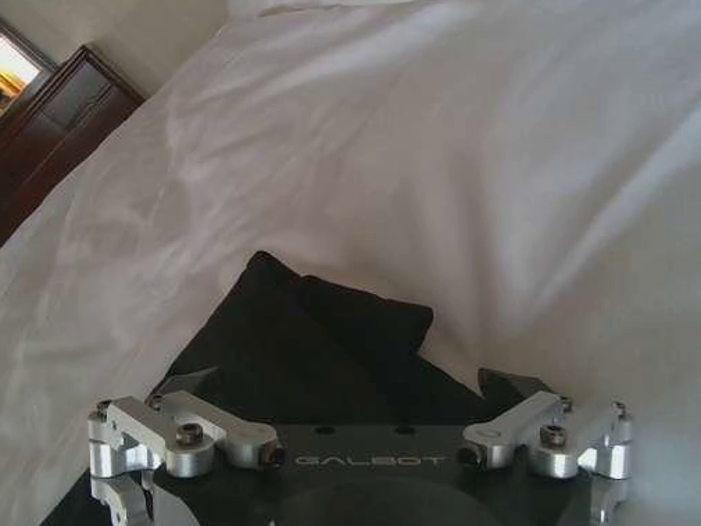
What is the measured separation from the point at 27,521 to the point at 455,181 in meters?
0.344

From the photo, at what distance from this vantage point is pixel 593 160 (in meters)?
0.217

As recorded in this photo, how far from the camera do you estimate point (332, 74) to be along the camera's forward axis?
0.491 metres

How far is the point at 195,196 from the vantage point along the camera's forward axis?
537 mm

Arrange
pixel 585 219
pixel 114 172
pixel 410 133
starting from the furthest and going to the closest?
pixel 114 172
pixel 410 133
pixel 585 219

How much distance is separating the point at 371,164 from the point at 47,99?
115.95 inches

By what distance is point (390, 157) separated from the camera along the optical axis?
1.030 ft

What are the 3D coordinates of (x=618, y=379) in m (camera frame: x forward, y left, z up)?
(0.166, -0.080, -0.035)

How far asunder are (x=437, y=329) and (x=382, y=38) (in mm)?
314

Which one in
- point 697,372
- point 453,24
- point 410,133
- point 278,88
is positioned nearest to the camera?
point 697,372

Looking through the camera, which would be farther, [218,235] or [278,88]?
[278,88]

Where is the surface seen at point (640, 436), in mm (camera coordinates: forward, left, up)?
(154, -80, -48)

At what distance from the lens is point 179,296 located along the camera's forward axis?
42.6 cm

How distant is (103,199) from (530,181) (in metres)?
0.780

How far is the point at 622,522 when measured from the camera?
148 millimetres

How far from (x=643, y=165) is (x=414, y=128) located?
140mm

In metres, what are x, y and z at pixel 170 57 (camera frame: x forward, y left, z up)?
(3.225, 1.096, 1.250)

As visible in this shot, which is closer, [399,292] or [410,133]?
[399,292]

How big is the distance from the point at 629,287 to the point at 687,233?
2.5cm

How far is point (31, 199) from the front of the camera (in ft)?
9.309

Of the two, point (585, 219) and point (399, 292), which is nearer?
point (585, 219)

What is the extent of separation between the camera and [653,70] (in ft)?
0.728

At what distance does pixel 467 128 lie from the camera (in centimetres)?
27.9
